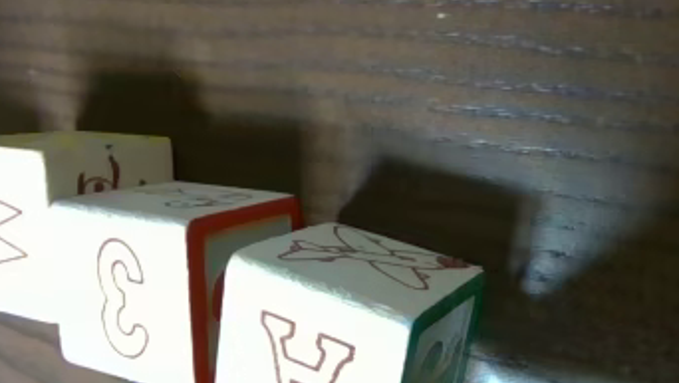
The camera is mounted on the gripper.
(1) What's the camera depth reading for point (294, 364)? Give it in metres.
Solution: It's about 0.091 m away.
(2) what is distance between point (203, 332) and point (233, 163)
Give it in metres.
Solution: About 0.039 m, straight-line.
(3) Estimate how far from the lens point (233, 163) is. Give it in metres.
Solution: Close to 0.131 m.
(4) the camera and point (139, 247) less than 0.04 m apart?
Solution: no
